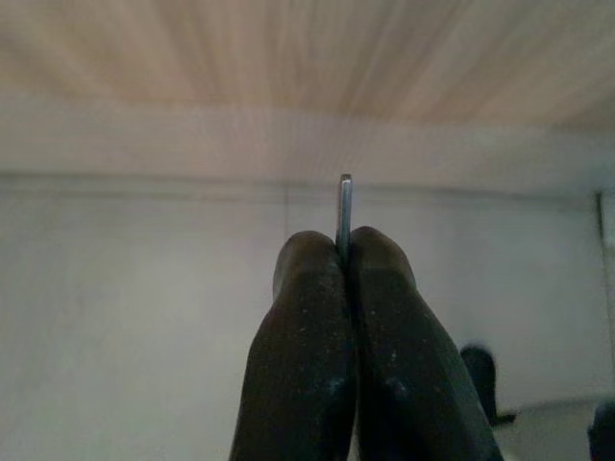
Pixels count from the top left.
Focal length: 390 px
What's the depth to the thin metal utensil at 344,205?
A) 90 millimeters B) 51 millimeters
A
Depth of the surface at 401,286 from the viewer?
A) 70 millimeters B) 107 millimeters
A
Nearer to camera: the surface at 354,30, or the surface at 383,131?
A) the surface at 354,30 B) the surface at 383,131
A
